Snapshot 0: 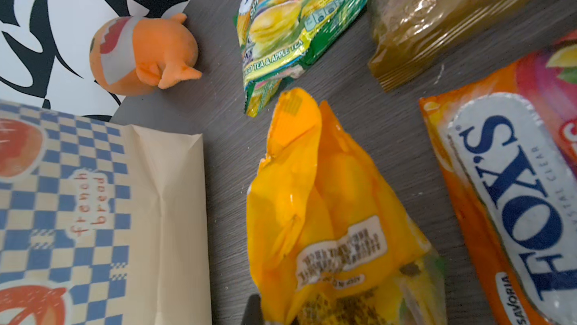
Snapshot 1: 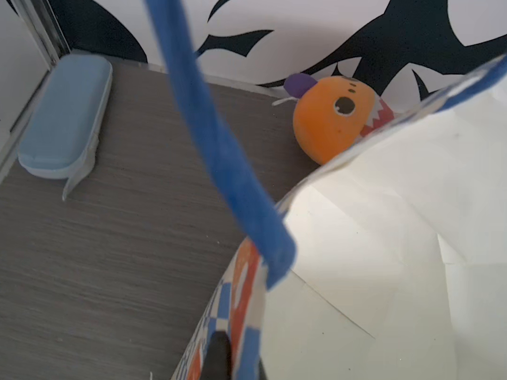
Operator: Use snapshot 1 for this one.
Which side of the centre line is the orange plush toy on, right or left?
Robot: right
